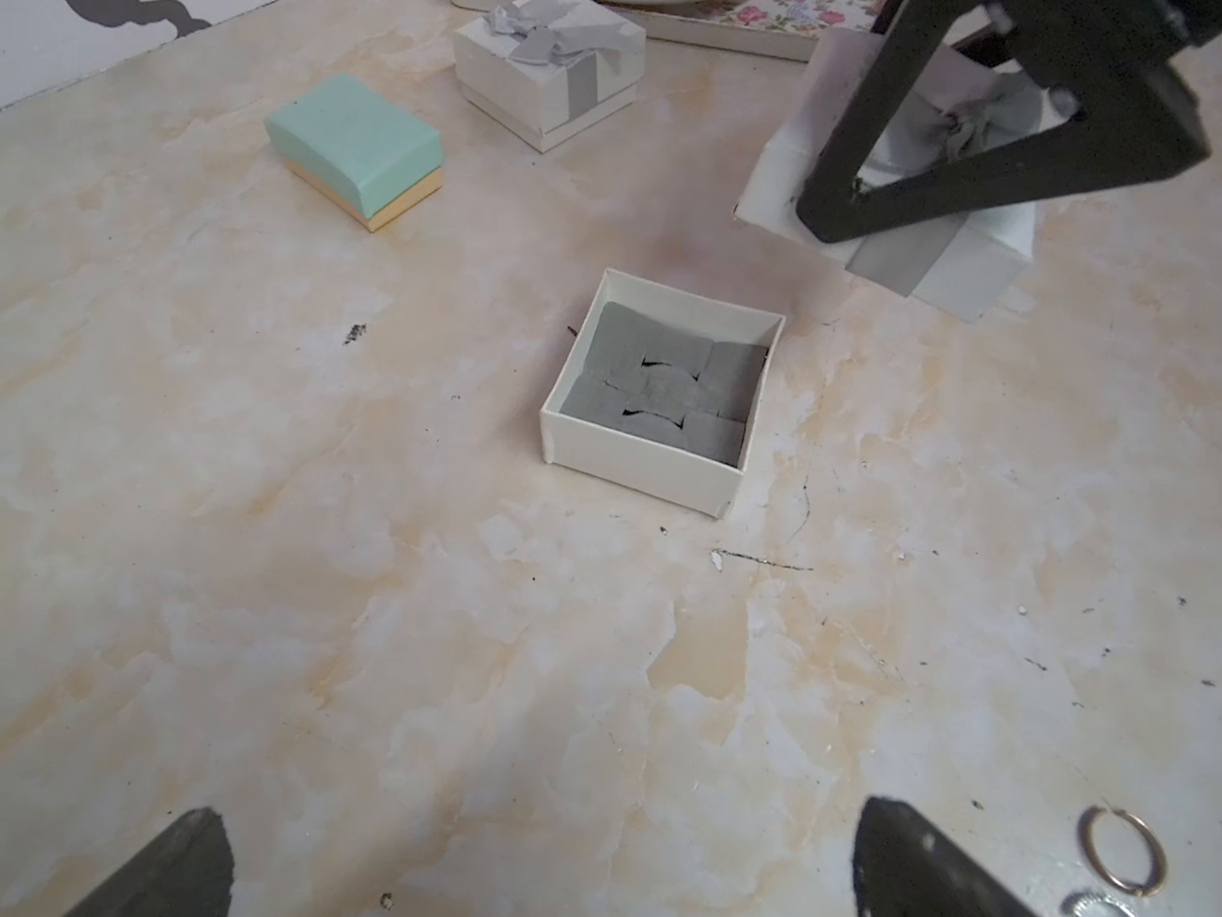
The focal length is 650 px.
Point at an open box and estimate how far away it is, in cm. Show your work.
Location: (646, 471)
Opposite edges: (630, 488), (683, 291)
Size in pixels = sqrt((683 - 630)**2 + (488 - 291)**2) = 204 px
Physical size ~ 8.1 cm
Depth = focal length * physical size / size in pixels = 650 * 8.1 / 204 = 25.8 cm
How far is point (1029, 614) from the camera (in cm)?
22.0
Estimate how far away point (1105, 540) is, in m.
0.232
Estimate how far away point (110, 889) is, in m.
0.076
